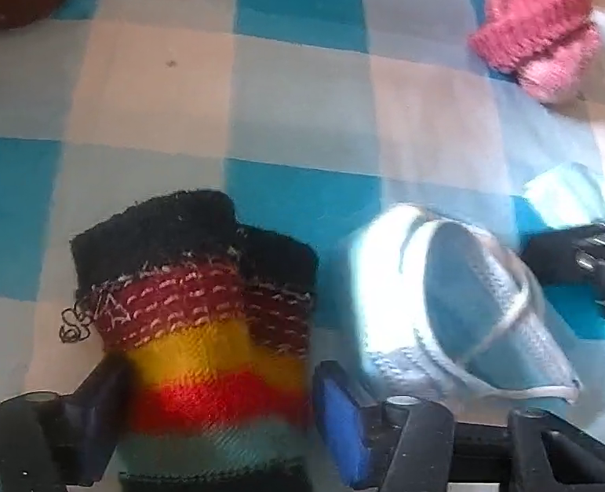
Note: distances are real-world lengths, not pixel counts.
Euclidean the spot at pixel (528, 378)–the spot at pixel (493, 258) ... 4 cm
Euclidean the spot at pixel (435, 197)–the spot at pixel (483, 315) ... 5 cm
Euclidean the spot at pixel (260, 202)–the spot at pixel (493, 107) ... 11 cm
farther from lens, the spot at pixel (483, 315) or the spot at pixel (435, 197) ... the spot at pixel (435, 197)
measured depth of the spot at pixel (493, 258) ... 17 cm
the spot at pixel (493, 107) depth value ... 23 cm
